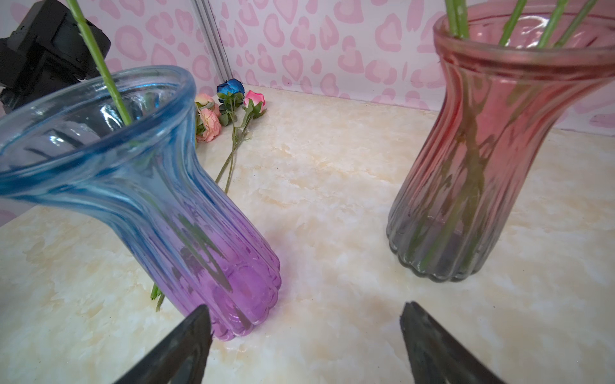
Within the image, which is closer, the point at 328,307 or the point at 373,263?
the point at 328,307

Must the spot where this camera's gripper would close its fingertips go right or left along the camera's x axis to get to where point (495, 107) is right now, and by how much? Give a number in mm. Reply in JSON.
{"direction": "right", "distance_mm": 105}

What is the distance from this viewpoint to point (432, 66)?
44.7 centimetres

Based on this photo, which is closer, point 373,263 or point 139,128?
point 139,128

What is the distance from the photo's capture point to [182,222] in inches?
5.11

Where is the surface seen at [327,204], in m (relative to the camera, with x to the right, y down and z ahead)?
(0.035, 0.016, 0.334)

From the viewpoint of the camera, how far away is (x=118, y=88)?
0.440 ft

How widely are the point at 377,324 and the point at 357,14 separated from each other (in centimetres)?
54.1

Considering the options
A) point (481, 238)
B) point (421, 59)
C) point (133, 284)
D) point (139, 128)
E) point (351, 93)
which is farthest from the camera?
point (351, 93)

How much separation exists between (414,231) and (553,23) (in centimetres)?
16.3

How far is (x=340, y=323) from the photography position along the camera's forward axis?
227 millimetres

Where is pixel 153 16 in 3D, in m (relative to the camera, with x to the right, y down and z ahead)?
(-0.402, -0.438, 0.569)

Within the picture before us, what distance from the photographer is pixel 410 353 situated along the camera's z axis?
89 millimetres

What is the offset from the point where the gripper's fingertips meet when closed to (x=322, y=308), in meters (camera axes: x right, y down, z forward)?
(0.018, 0.069, 0.142)

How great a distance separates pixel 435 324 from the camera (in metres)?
0.08

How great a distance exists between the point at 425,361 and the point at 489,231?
156mm

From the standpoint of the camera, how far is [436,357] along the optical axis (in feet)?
0.23

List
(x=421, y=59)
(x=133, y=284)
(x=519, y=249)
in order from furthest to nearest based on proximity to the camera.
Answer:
1. (x=421, y=59)
2. (x=133, y=284)
3. (x=519, y=249)

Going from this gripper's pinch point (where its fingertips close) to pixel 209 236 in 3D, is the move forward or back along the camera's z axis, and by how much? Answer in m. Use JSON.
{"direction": "forward", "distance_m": 0.053}

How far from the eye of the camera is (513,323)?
0.21 m

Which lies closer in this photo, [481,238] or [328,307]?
[481,238]

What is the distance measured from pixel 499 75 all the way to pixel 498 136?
4.5cm

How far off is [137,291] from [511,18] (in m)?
0.45

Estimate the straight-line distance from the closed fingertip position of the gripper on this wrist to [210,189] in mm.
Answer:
101

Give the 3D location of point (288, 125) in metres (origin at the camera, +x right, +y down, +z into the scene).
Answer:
(-0.040, -0.150, 0.509)

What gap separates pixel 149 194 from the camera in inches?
4.13

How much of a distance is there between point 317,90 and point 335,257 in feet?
1.63
